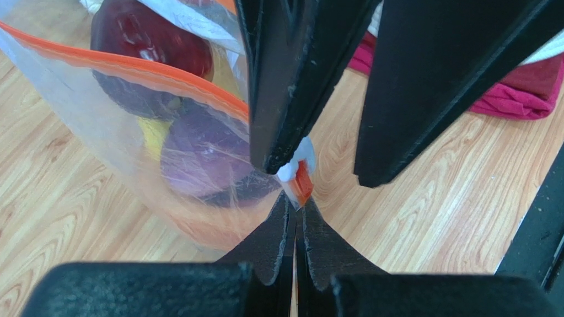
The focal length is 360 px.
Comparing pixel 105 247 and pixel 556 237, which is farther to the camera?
pixel 105 247

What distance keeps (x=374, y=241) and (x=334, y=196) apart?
5.6 centimetres

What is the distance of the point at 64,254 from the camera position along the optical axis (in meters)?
0.382

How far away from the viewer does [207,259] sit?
35.0cm

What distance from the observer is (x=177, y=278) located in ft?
0.110

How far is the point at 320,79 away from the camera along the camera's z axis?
0.071 m

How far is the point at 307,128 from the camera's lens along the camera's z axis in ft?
0.275

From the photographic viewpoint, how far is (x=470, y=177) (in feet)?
1.075

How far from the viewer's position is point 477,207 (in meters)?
0.317

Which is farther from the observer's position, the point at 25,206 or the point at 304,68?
the point at 25,206

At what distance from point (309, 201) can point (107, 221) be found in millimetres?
327

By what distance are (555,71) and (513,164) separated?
96mm

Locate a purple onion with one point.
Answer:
(205,152)

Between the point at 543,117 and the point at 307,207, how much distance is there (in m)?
0.300

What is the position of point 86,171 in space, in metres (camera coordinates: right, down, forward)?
(-0.220, 0.015, 0.413)

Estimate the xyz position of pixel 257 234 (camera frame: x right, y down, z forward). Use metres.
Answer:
(-0.007, 0.021, 0.099)

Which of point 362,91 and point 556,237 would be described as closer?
point 556,237

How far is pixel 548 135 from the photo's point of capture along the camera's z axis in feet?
1.070

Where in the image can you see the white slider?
(298, 159)
